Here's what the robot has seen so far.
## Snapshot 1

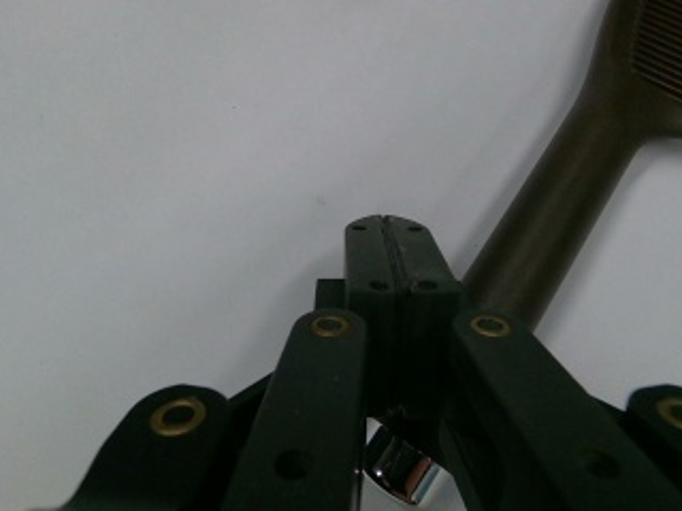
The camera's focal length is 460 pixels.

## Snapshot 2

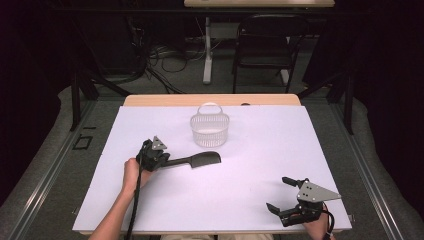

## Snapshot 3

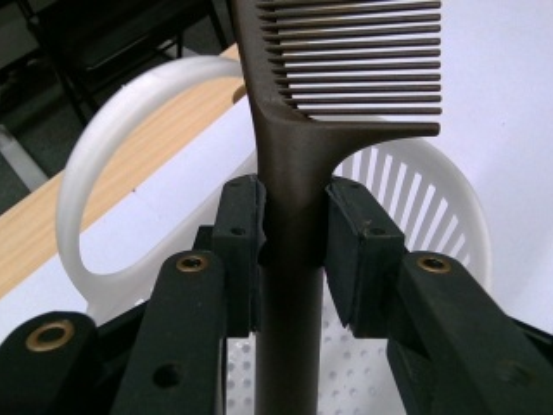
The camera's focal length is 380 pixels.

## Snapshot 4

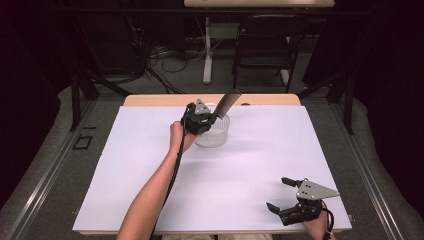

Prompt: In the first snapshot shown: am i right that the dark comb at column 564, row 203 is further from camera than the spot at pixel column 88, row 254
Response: Nope

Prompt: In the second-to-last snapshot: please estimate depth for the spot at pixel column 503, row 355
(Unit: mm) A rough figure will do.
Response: Approx. 53 millimeters

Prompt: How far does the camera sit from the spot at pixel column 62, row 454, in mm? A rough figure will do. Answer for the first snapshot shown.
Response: Approx. 112 millimeters

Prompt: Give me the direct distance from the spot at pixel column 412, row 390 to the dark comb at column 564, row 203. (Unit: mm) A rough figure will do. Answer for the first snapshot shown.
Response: Approx. 61 millimeters

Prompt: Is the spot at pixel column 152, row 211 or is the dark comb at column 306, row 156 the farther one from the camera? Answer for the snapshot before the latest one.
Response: The spot at pixel column 152, row 211

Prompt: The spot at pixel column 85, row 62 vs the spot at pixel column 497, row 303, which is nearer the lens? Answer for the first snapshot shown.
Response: The spot at pixel column 497, row 303

